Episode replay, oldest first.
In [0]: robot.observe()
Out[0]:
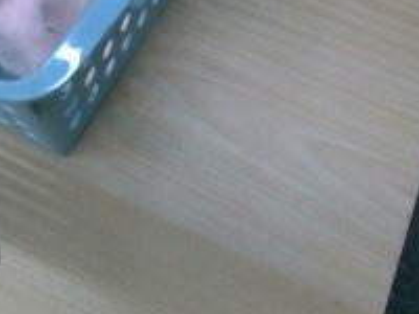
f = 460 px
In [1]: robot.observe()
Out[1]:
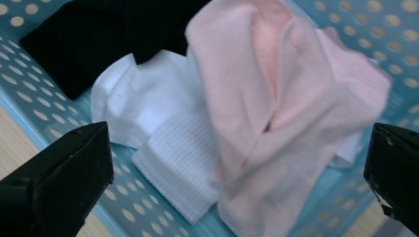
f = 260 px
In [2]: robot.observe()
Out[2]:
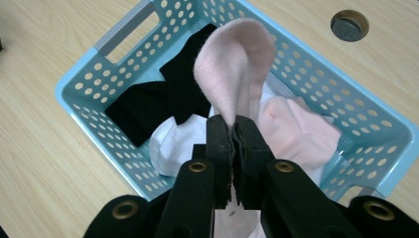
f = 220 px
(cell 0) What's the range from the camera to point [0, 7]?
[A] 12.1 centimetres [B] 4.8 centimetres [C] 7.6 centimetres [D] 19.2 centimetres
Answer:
[D]
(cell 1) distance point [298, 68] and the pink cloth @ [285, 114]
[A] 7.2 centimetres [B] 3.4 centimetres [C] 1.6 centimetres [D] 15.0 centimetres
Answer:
[B]
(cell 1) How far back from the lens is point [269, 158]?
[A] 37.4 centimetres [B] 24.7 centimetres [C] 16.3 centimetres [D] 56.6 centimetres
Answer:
[C]
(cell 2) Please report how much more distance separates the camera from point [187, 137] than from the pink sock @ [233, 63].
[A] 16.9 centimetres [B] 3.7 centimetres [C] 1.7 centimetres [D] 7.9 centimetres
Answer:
[A]
